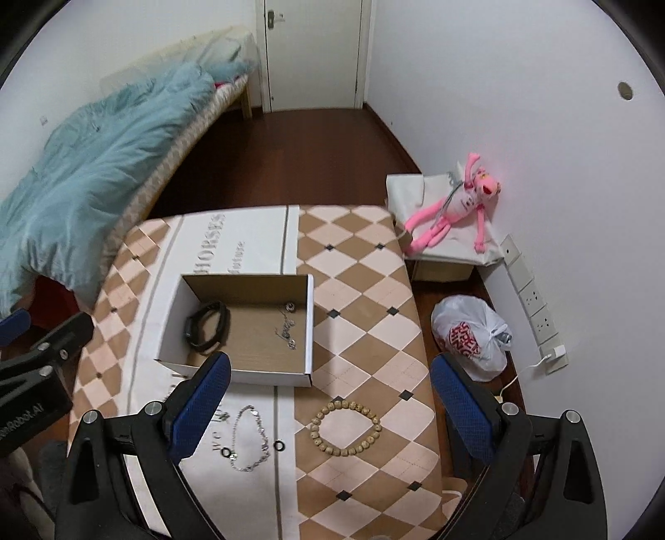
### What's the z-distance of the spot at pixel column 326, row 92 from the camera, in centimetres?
I'd say 184 centimetres.

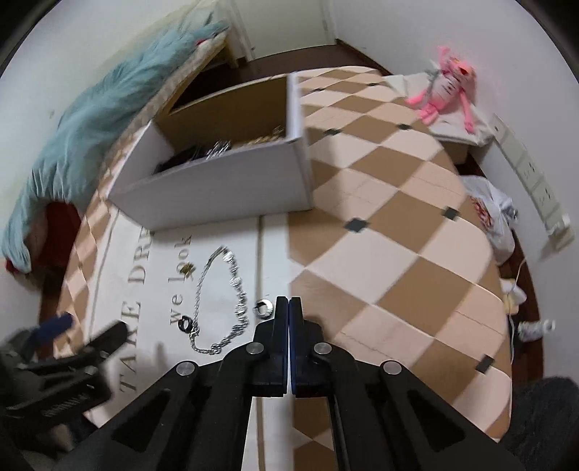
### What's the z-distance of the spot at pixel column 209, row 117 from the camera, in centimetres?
I'd say 21 centimetres.

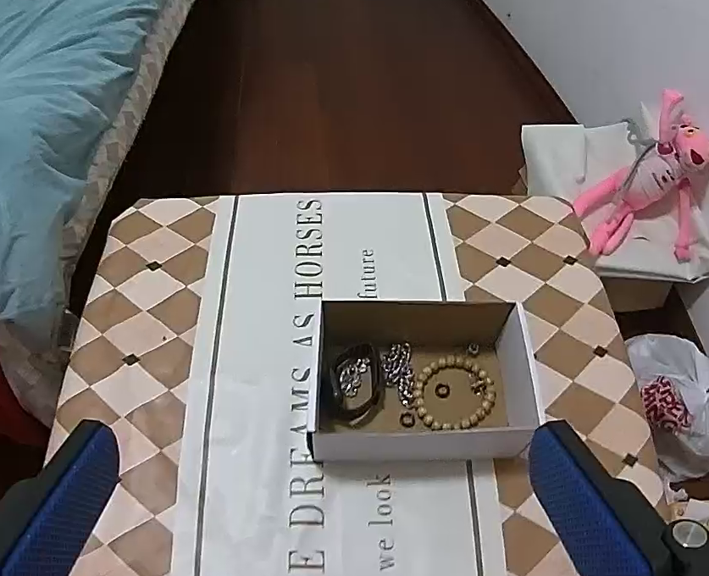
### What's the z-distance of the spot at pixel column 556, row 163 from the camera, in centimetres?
I'd say 105 centimetres.

